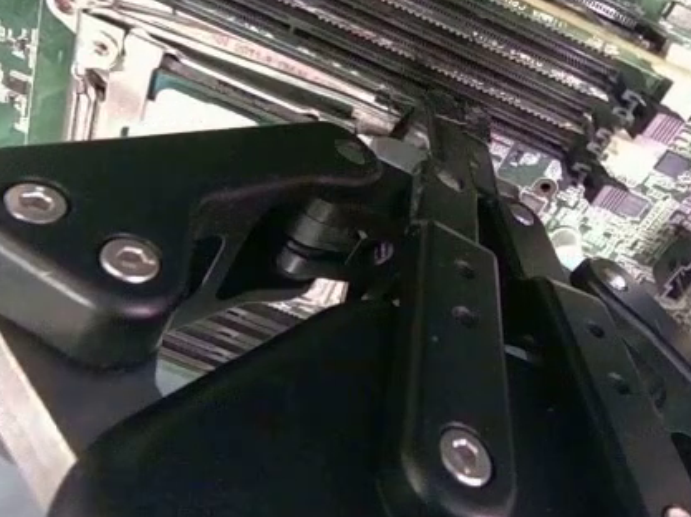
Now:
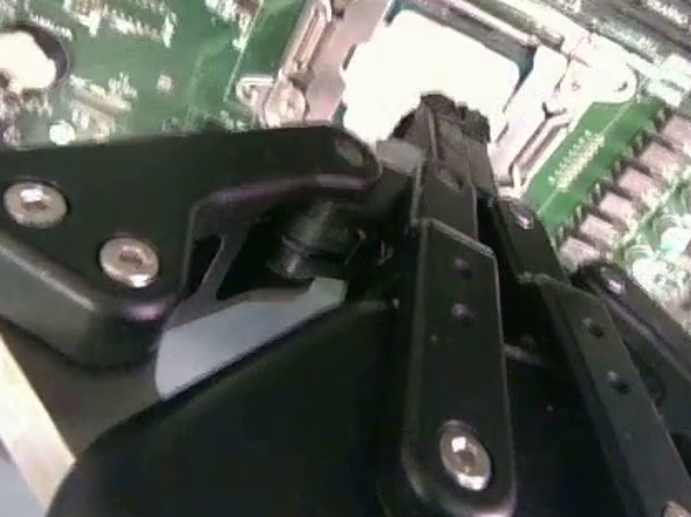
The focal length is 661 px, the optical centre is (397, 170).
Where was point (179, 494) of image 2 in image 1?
on the gripper
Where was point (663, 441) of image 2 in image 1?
on the gripper
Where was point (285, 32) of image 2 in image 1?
[60, 113]
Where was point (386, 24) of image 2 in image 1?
[150, 102]
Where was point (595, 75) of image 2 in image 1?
hidden
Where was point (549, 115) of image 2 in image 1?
hidden
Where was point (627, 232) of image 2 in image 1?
hidden
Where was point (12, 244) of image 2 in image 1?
on the gripper
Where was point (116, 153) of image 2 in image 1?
on the gripper
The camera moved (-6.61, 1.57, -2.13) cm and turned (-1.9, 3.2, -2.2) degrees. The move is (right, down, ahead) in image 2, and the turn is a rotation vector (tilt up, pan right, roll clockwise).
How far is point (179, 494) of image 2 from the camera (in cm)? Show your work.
Same point in image 1: it moves with the camera, so can't triangulate
Depth by eye ≈ 5.4 cm
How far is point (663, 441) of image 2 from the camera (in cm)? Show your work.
Same point in image 1: it moves with the camera, so can't triangulate
Depth by eye ≈ 7.7 cm
